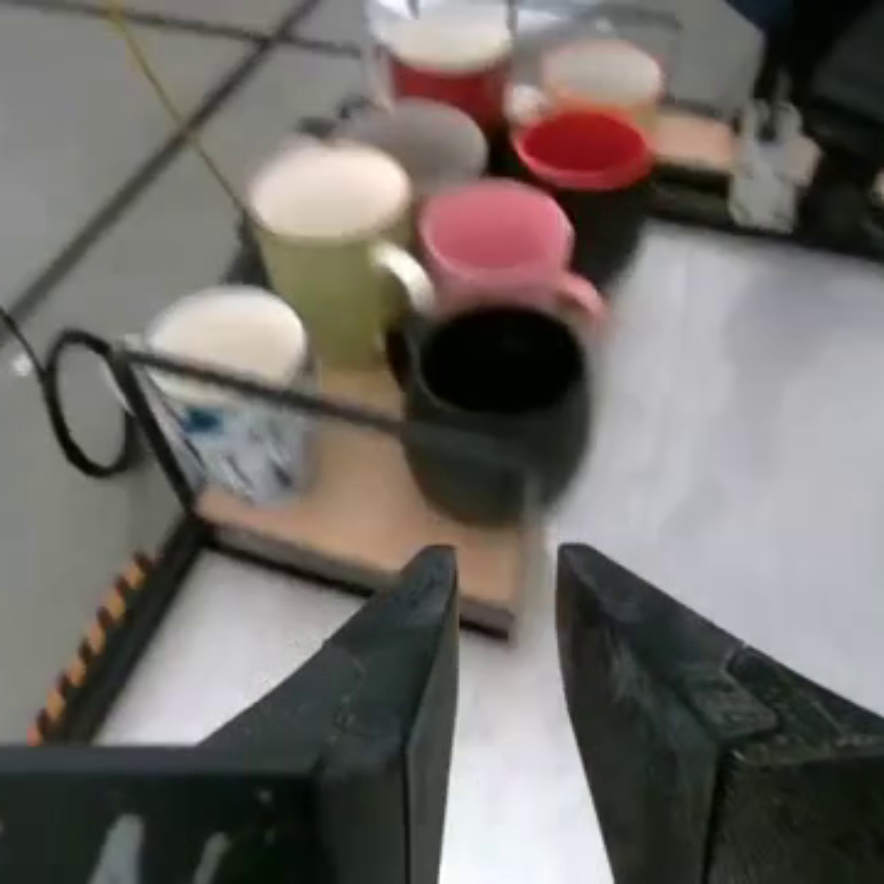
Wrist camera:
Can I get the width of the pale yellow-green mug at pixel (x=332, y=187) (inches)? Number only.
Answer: 3.3
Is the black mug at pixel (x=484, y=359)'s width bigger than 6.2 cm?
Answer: Yes.
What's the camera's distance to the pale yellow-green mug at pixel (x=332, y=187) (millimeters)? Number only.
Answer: 469
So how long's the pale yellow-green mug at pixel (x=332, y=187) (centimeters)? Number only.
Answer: 14.0
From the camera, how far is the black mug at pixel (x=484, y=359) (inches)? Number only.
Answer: 16.9
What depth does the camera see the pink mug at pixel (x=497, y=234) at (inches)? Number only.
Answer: 19.2
